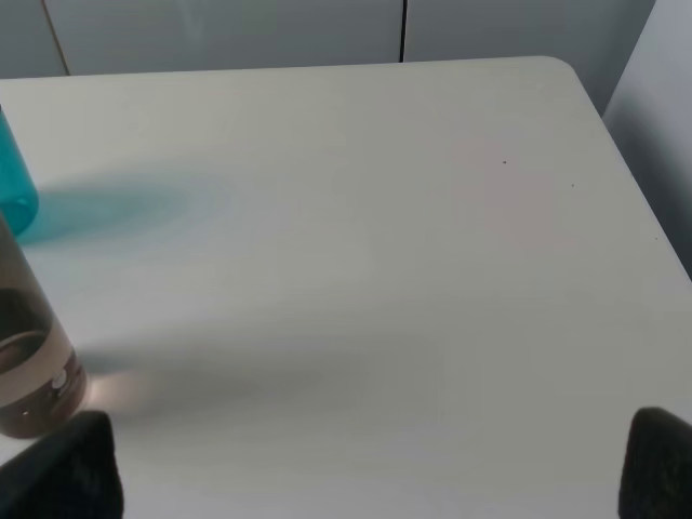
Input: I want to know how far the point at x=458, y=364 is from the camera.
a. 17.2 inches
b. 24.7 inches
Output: a. 17.2 inches
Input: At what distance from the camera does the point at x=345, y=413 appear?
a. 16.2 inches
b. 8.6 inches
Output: a. 16.2 inches
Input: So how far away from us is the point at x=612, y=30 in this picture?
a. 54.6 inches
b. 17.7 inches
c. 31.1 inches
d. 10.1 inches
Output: c. 31.1 inches
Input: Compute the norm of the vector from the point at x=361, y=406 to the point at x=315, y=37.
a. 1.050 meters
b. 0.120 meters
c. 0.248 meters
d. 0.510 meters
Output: d. 0.510 meters
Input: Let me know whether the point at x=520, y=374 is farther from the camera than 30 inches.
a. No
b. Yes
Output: a. No
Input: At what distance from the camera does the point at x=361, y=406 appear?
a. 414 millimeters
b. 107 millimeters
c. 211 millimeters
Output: a. 414 millimeters
